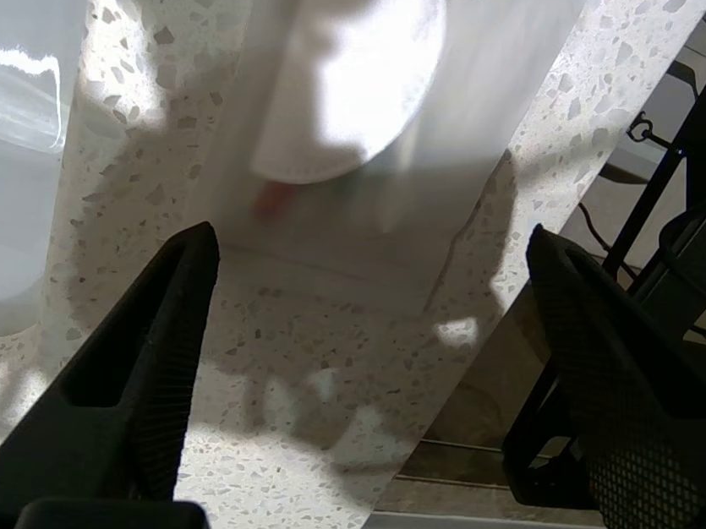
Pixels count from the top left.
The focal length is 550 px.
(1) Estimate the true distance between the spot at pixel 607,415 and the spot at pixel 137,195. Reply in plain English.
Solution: I'd say 0.108 m.
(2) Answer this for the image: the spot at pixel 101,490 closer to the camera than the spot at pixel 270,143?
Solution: Yes
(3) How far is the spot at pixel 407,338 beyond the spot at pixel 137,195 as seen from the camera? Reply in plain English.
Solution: 0.043 m more distance.
